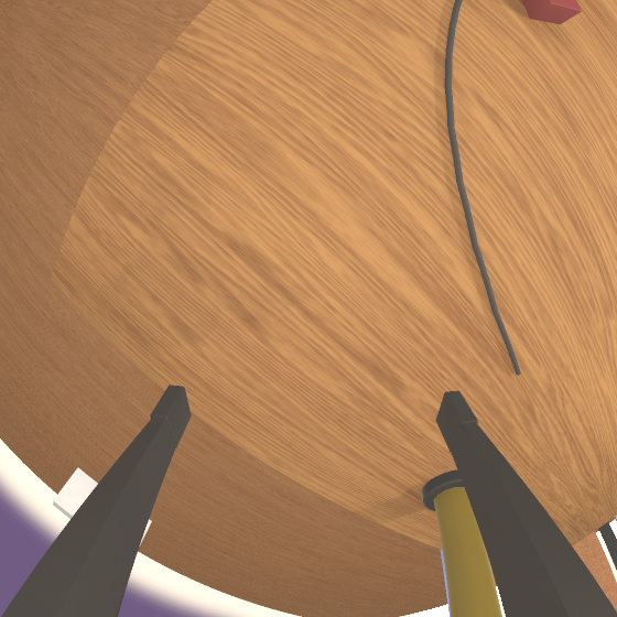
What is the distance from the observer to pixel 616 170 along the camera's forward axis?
190 mm

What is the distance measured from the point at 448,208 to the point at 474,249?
0.143 ft

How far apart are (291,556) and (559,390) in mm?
2460

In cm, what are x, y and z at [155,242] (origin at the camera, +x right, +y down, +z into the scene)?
(-15.4, -6.6, 28.2)

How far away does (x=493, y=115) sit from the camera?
20.1 centimetres

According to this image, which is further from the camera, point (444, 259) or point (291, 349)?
point (291, 349)

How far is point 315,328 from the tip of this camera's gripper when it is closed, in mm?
186

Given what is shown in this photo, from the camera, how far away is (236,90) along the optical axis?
0.718ft

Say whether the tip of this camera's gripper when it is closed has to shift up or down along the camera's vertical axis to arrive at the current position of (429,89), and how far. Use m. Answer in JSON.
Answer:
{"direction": "up", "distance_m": 0.224}

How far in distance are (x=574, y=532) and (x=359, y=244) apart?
1017mm

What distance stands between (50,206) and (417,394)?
1530 millimetres

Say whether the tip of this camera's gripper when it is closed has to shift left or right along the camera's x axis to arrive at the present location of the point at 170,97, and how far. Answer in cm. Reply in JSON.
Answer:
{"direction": "left", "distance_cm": 13.3}

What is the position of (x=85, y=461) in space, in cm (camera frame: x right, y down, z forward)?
(-170.3, 116.5, 172.4)

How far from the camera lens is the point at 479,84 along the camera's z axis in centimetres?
19.1

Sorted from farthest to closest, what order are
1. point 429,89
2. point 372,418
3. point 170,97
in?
1. point 372,418
2. point 170,97
3. point 429,89

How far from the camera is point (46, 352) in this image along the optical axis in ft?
4.319

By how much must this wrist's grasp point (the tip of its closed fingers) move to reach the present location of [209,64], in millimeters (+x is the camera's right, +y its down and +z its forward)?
(-92, -260, 94)

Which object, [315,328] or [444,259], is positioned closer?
[444,259]

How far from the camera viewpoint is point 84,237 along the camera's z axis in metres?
0.287

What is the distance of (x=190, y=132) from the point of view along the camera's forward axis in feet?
0.777

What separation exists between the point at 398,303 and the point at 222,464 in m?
1.512

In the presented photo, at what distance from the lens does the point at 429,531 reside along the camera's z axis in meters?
0.440

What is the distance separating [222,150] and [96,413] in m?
1.834

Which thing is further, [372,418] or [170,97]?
[372,418]

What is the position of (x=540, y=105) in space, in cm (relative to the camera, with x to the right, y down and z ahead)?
(21.8, -19.1, 18.6)

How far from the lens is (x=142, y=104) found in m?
0.226

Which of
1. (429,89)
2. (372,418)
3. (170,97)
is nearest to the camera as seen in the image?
(429,89)
